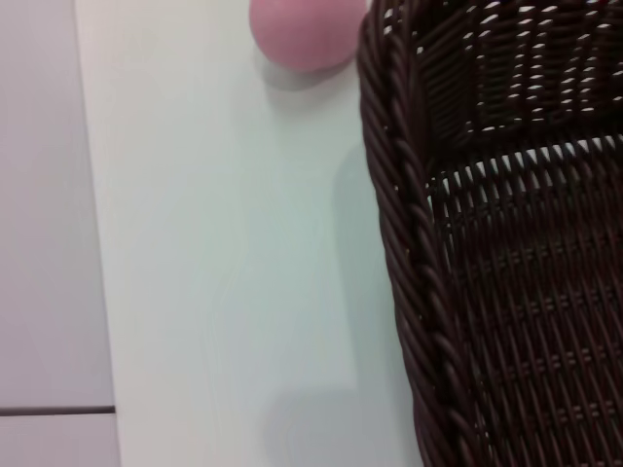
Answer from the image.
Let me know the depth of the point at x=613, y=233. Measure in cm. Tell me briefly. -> Maybe 30.2 cm.
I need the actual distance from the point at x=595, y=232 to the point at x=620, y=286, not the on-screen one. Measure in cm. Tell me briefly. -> Around 2.9 cm.
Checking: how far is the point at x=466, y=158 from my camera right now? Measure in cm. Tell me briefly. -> Its depth is about 32.4 cm.
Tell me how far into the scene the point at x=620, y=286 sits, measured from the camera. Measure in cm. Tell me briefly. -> The camera is 29.7 cm from the point at x=620, y=286.
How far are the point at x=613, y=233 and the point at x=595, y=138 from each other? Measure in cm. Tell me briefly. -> That's roughly 5.2 cm.
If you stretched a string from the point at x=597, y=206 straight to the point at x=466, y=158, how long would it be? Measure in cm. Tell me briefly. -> They're about 7.0 cm apart.
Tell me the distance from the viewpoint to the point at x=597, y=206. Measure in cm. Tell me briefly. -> Around 30.7 cm.
